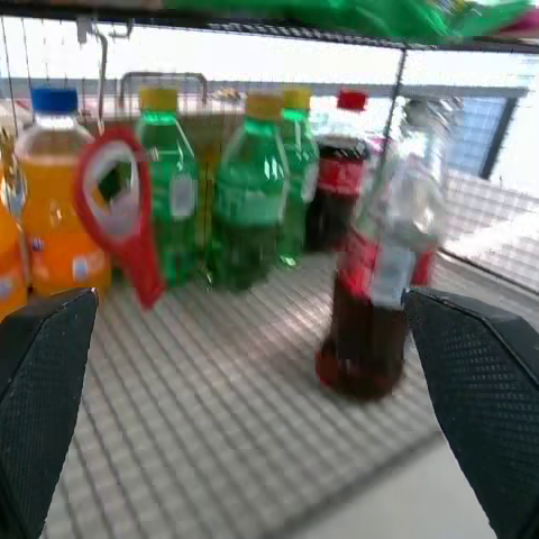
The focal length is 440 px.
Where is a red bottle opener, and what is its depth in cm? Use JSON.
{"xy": [116, 221], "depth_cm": 20.5}
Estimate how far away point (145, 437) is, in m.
0.24
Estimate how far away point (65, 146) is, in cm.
28.9
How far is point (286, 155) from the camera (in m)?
0.38
